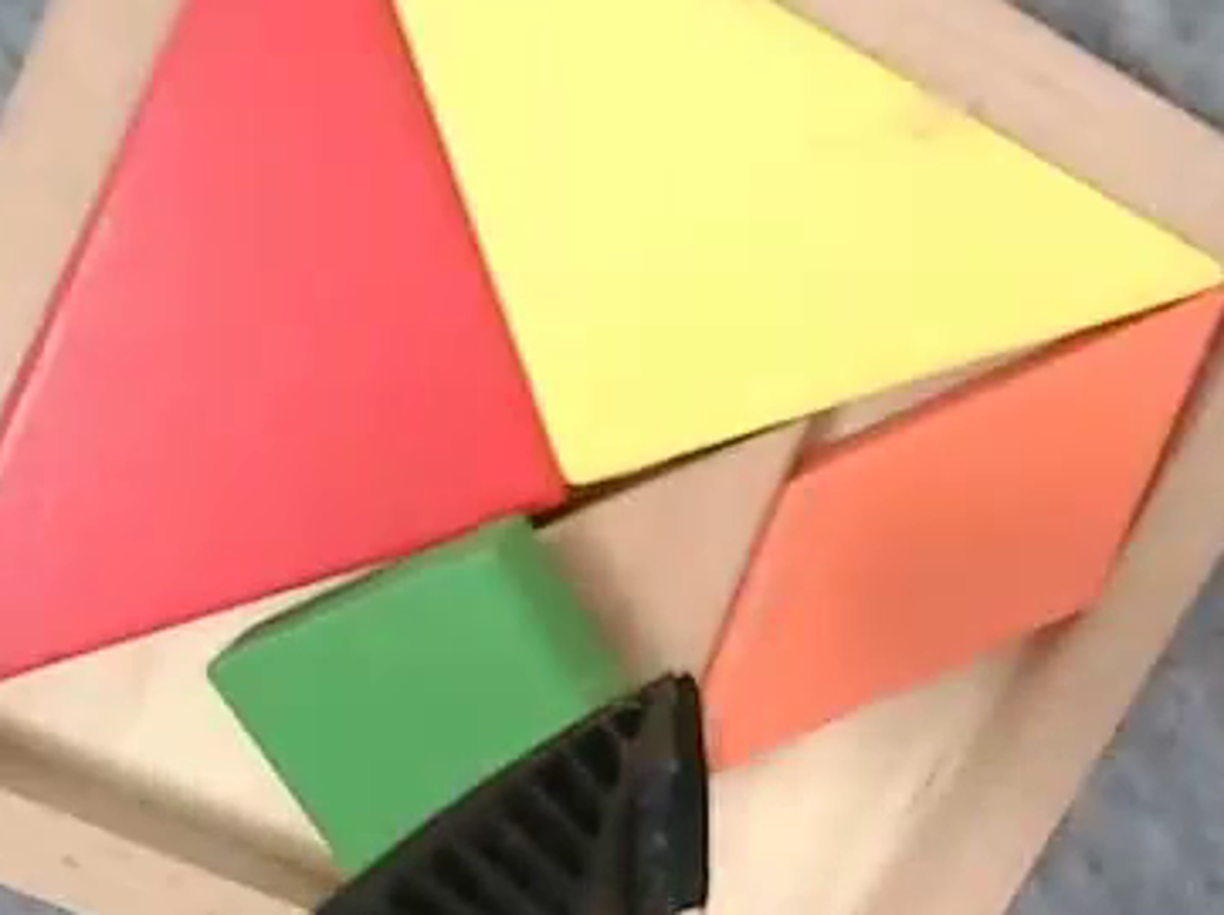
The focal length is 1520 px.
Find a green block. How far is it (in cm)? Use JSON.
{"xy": [415, 672], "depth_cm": 14.5}
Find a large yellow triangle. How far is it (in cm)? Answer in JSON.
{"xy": [703, 188], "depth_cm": 14.4}
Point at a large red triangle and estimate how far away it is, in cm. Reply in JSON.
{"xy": [232, 388], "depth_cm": 14.3}
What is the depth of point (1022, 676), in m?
0.165
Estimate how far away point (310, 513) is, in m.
0.147
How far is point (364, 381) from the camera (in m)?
0.144
